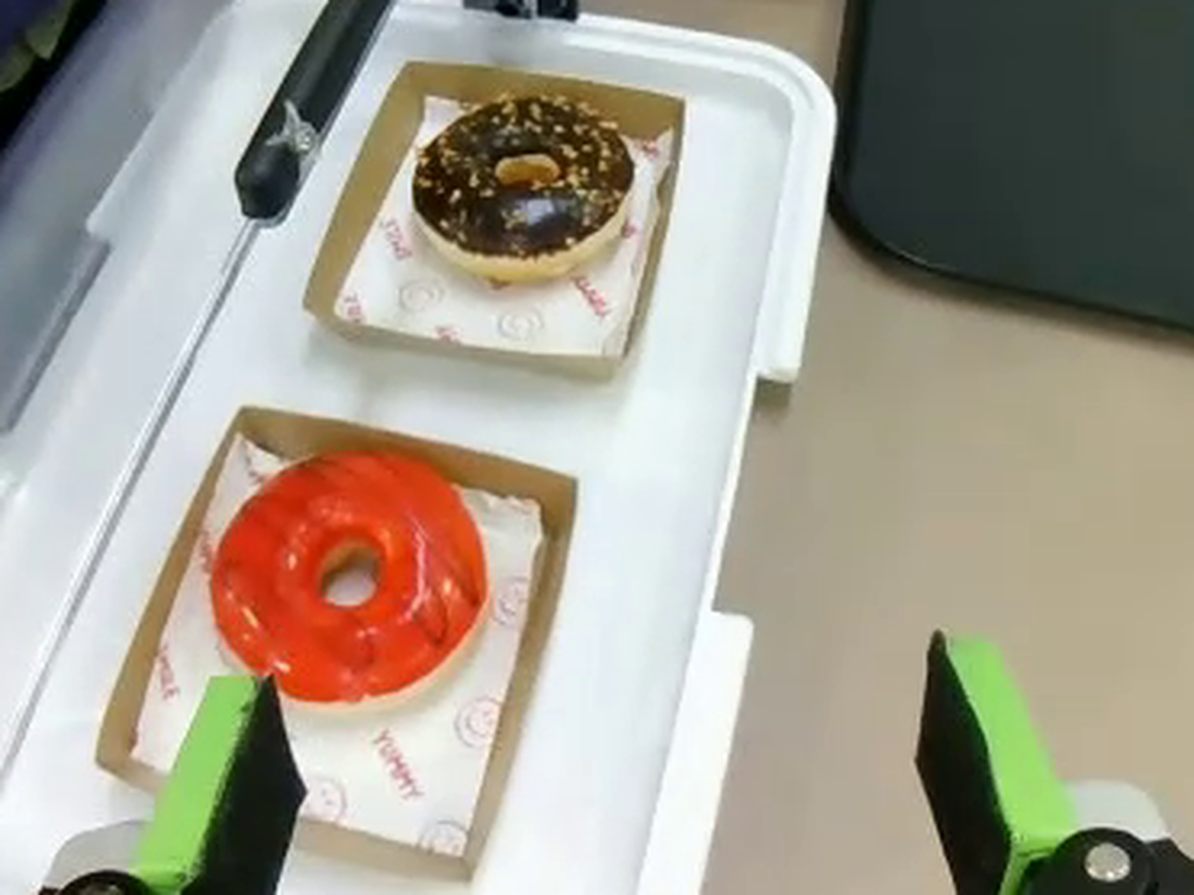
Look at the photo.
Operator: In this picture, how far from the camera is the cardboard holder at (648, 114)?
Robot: 51.2 centimetres
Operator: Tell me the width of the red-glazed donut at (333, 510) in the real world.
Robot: 9.3 centimetres
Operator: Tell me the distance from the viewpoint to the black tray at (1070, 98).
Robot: 54.4 centimetres
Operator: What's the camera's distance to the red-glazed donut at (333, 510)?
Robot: 38.7 centimetres
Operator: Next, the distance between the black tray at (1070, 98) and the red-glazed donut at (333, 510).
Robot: 42.0 centimetres
